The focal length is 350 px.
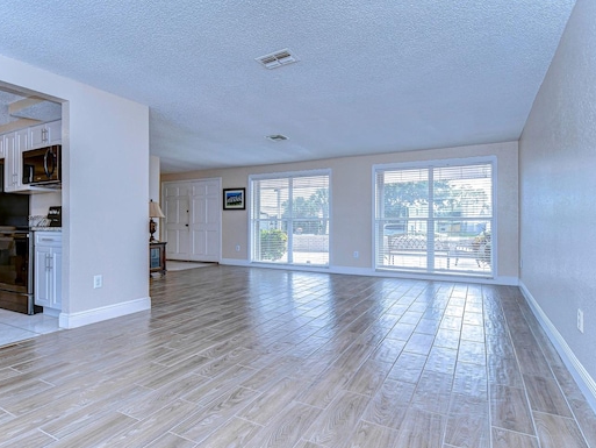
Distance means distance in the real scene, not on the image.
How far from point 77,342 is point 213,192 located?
19.4 feet

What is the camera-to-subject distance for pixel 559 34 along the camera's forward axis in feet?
7.90

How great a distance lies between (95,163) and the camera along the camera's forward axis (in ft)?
10.8

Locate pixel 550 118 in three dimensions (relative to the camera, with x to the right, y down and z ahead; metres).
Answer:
(2.06, -0.87, 2.95)

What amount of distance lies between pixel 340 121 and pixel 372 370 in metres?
3.10

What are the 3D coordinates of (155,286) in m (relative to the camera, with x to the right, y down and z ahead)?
(-2.16, 0.94, 5.18)

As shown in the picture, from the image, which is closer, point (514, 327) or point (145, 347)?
point (145, 347)

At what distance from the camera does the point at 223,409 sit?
1774 mm

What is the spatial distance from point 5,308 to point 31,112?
7.16ft

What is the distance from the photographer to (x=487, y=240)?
583 centimetres

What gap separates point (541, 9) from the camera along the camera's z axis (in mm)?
2143

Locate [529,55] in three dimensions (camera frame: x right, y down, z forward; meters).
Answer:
(1.74, -1.28, 2.71)

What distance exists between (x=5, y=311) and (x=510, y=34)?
5.30 metres

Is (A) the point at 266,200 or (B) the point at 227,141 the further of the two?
(A) the point at 266,200

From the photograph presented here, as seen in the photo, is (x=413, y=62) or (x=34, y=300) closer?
(x=413, y=62)

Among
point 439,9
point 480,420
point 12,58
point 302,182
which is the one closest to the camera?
point 480,420

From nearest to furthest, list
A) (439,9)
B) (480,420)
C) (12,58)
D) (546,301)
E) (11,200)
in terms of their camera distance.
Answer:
1. (480,420)
2. (439,9)
3. (12,58)
4. (546,301)
5. (11,200)

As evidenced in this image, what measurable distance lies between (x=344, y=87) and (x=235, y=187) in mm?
5166

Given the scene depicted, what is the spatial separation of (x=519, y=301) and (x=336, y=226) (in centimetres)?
335

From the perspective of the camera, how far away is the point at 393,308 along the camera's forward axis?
13.0 ft

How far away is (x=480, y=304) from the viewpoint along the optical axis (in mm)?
4275

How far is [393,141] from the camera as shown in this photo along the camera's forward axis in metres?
5.50

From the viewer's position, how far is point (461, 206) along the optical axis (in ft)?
19.7
